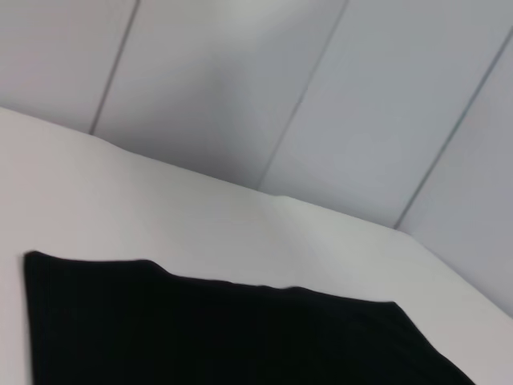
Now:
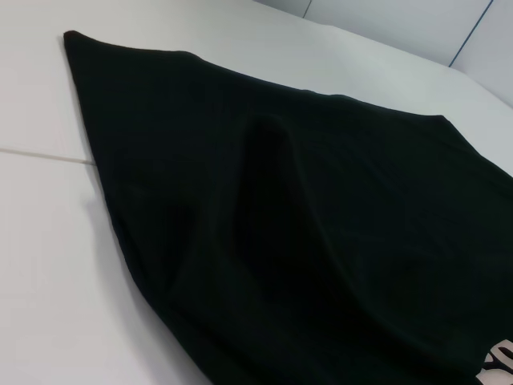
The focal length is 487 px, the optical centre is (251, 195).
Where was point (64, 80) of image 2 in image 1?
[19, 315]
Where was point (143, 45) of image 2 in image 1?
[103, 251]
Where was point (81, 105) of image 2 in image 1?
[34, 349]
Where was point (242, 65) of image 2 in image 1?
[200, 260]
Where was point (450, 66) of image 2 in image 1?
[395, 228]
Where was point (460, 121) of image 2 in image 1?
[409, 297]
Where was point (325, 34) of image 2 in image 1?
[279, 207]
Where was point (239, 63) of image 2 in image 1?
[197, 258]
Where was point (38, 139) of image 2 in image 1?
out of view
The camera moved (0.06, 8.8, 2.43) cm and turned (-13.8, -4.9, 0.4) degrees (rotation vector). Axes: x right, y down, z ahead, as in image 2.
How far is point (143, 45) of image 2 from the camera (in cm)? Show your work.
In image 1: (103, 251)
Lens distortion: small
Corrected for the turn = (103, 251) rotated by (13.8, 4.9, -0.4) degrees = (147, 134)
Disparity in y = 134 - 45 = 89 px
Pixels from centre = 134 - 195 = -61 px
Depth = (focal length × move down - pixels from centre × move ahead) / disparity = (487 × 8.8 - (-61) × 2.43) / 89 = (4285.6 - (-148.23)) / 89 = 4433.83 / 89 = 49.8 cm
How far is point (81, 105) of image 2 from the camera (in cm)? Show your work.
In image 1: (34, 349)
Lens distortion: small
Corrected for the turn = (34, 349) rotated by (13.8, 4.9, -0.4) degrees = (91, 225)
Disparity in y = 225 - 105 = 120 px
Pixels from centre = 225 - 195 = 30 px
Depth = (focal length × move down - pixels from centre × move ahead) / disparity = (487 × 8.8 - 30 × 2.43) / 120 = (4285.6 - 72.9) / 120 = 4212.7 / 120 = 35.1 cm
